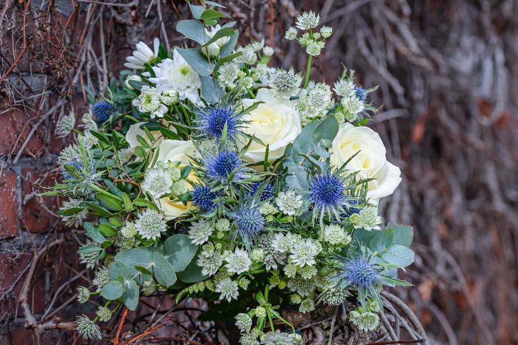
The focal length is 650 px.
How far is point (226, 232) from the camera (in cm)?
60.5
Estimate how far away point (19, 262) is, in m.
0.737
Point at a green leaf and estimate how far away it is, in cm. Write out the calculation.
Pixel: (179, 251)
Endpoints: (177, 234), (182, 270)
Size in pixels = √((182 − 177)² + (270 − 234)²) = 36 px
Physical size ≈ 3.4 cm
Distance from the camera = focal length × physical size / size in pixels = 650 × 3.4 / 36 = 61.4 cm
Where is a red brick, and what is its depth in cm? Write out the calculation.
Pixel: (33, 205)
Endpoints: (35, 168), (39, 232)
Size in pixels = √((39 − 35)² + (232 − 168)²) = 64 px
Physical size ≈ 7.4 cm
Distance from the camera = focal length × physical size / size in pixels = 650 × 7.4 / 64 = 75.2 cm
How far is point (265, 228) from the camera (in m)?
0.601
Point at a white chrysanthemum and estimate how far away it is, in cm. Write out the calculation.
Pixel: (177, 77)
Endpoints: (157, 64), (199, 94)
Size in pixels = √((199 − 157)² + (94 − 64)²) = 52 px
Physical size ≈ 5.1 cm
Distance from the camera = focal length × physical size / size in pixels = 650 × 5.1 / 52 = 63.7 cm
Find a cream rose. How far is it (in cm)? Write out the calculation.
Pixel: (175, 156)
Endpoints: (171, 219), (177, 140)
Size in pixels = √((177 − 171)² + (219 − 140)²) = 79 px
Physical size ≈ 7.4 cm
Distance from the camera = focal length × physical size / size in pixels = 650 × 7.4 / 79 = 60.9 cm
